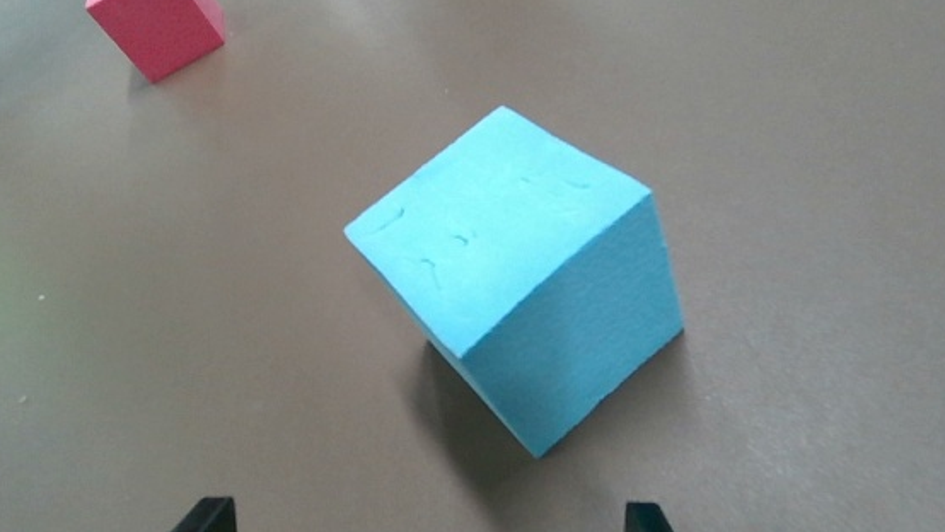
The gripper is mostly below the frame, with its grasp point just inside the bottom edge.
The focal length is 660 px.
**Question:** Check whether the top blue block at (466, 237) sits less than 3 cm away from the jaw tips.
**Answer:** no

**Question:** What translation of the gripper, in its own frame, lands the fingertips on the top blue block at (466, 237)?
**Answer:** right by 0.8 cm; up by 6.9 cm; forward by 0.7 cm

